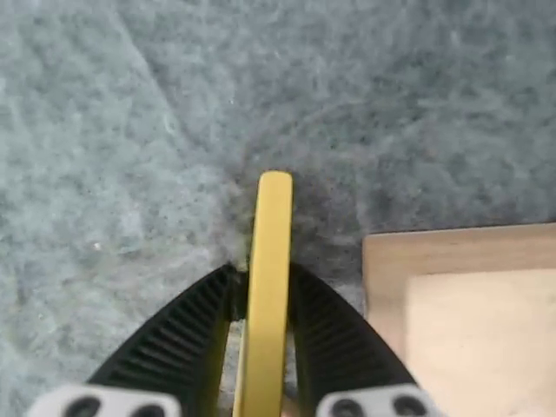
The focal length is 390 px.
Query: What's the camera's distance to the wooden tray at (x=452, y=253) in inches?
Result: approximately 4.3 in
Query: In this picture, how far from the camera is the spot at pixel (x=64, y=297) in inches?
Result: approximately 5.4 in
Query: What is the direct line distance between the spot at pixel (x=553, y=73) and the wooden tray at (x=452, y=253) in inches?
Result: approximately 2.0 in
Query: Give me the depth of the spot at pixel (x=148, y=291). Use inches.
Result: approximately 5.2 in
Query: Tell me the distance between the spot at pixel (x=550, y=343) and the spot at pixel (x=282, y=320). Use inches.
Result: approximately 3.3 in
